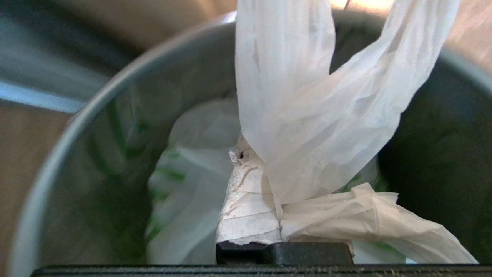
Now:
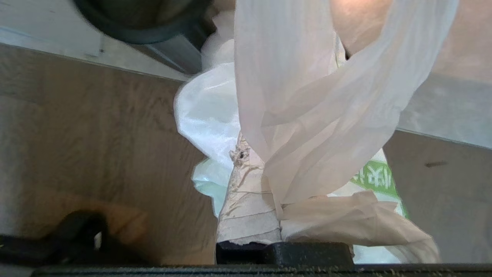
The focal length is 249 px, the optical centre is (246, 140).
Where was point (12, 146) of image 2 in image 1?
out of view
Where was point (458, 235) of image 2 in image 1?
out of view
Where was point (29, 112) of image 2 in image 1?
out of view
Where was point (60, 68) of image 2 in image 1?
out of view
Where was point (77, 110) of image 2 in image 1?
out of view
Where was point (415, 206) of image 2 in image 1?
out of view
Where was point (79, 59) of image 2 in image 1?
out of view
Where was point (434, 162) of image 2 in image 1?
out of view
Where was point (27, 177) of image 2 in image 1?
out of view
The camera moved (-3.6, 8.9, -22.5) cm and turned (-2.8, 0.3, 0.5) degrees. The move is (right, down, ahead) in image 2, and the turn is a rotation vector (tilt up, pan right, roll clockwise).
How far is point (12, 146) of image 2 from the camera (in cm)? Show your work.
Match in image 1: out of view, so can't triangulate
Depth by eye: about 68.4 cm
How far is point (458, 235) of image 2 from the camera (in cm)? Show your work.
Match in image 1: out of view, so can't triangulate
Depth by eye: about 63.6 cm
